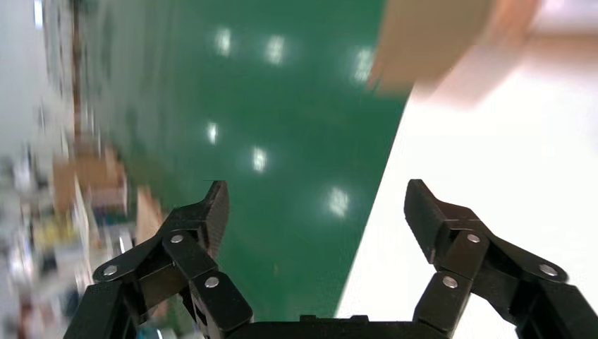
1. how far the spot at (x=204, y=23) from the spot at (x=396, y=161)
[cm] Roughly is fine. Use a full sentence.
In the real scene, the spot at (x=204, y=23) and the spot at (x=396, y=161) are separated by 114cm, point to point.
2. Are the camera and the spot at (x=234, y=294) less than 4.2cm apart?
no
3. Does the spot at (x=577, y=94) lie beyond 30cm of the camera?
no
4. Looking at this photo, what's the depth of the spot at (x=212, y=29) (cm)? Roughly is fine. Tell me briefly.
The spot at (x=212, y=29) lies at roughly 116cm from the camera.
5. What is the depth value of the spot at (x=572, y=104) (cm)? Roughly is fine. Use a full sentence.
Looking through the camera, the spot at (x=572, y=104) is about 21cm away.
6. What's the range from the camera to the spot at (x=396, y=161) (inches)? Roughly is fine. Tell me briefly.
Measured from the camera, the spot at (x=396, y=161) is 13in away.
